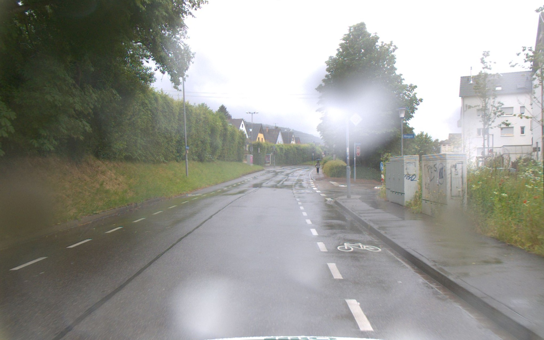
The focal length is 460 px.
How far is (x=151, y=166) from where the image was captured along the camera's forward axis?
87.9 feet

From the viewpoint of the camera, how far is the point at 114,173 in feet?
66.4

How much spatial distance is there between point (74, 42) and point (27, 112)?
279 centimetres

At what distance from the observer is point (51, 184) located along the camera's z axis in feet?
48.2

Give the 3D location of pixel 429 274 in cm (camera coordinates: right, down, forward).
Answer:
(224, 149, 667)

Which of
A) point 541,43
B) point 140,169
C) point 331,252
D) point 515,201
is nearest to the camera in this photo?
point 331,252

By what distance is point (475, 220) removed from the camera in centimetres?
1021

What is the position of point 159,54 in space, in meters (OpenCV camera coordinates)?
(-4.50, -4.13, 17.56)

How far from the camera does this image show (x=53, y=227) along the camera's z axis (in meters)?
11.3

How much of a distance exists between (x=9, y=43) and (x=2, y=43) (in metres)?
0.88

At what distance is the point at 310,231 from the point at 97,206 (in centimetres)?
754

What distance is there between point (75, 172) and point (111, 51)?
16.2 feet

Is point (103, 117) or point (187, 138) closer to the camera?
point (103, 117)

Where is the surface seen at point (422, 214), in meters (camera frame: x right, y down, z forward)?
(4.24, 1.31, 13.30)

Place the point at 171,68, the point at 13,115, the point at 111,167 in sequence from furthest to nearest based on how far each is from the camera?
the point at 111,167
the point at 171,68
the point at 13,115

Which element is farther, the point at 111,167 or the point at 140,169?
the point at 140,169

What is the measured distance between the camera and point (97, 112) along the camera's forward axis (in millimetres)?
18597

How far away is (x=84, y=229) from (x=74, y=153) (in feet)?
26.5

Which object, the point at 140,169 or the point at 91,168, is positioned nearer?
the point at 91,168

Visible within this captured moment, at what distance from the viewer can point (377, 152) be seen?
43.2 meters

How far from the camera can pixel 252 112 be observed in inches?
2784

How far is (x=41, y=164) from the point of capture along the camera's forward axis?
1576 cm

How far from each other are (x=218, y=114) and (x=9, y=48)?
36.6 m
